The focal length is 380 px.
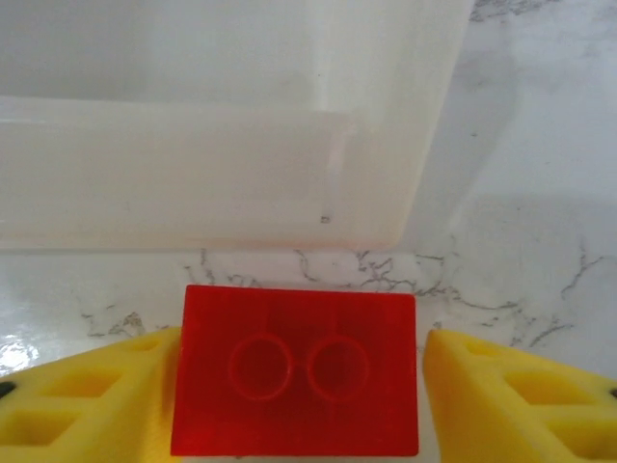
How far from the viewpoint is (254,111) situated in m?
0.109

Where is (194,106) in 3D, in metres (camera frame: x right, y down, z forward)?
(-0.032, -0.035, 0.107)

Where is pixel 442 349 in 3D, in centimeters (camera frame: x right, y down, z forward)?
(3.0, 2.7, 8.4)

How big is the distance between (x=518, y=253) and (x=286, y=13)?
0.328ft

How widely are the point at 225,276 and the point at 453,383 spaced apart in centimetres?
6.0

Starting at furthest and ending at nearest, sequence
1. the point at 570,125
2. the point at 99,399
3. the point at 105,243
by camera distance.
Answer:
the point at 570,125, the point at 105,243, the point at 99,399

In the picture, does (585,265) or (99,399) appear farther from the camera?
(585,265)

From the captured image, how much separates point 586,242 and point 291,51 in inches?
4.15

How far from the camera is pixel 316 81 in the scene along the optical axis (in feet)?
0.369

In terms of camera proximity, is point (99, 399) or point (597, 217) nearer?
point (99, 399)

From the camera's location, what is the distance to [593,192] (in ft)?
0.380

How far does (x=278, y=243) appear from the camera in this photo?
0.338 feet

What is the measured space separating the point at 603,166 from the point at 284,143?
0.330ft

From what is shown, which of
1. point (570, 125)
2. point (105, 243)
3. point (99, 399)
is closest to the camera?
point (99, 399)

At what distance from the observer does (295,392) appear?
2.92 inches

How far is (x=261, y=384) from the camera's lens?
2.91 inches

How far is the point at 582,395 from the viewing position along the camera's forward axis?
2.47 inches

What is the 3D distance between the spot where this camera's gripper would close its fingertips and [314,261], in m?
0.022

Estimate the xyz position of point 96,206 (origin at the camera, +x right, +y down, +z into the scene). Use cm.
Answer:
(-5.6, -0.6, 10.0)

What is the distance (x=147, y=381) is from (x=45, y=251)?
0.171ft

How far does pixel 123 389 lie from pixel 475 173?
105mm

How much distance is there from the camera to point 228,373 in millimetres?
73

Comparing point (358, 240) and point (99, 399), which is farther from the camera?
point (358, 240)

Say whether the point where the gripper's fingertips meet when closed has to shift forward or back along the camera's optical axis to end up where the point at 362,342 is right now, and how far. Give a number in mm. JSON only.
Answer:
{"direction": "back", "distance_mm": 18}

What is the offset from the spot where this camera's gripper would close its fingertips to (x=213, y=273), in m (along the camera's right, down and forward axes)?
(-0.026, -0.018, 0.005)

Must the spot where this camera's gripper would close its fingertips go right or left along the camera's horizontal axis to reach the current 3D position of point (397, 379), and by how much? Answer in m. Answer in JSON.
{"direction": "right", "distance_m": 0.017}

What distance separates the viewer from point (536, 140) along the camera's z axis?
11.8cm
